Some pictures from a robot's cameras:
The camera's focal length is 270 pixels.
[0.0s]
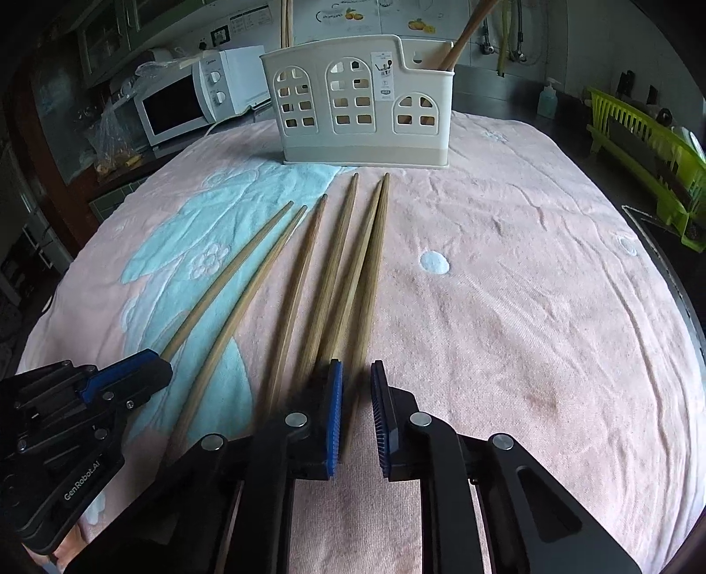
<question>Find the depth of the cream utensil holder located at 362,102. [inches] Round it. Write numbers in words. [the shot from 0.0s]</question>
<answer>Eight inches</answer>
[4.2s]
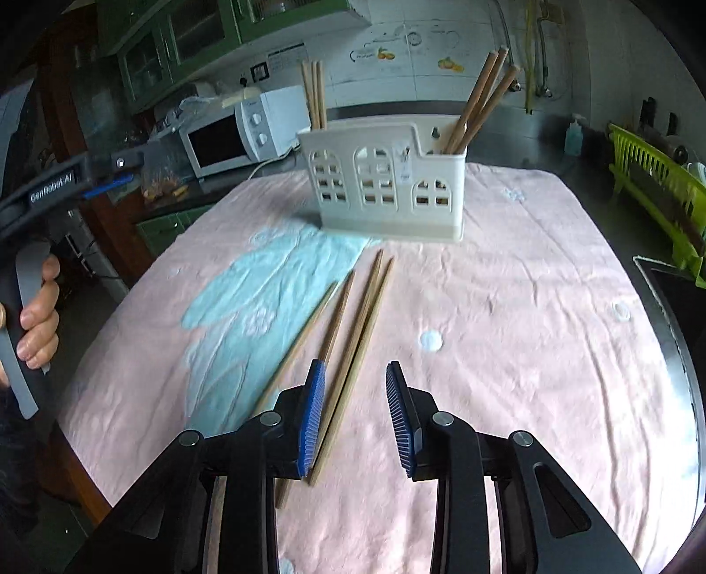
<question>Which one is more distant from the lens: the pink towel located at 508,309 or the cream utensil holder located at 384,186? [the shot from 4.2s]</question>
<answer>The cream utensil holder</answer>
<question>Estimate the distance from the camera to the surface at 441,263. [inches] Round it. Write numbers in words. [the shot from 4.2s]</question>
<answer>Eleven inches</answer>
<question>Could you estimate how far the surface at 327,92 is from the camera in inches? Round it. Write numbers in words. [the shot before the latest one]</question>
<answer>Eight inches</answer>
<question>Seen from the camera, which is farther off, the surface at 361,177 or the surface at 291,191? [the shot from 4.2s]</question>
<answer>The surface at 291,191</answer>
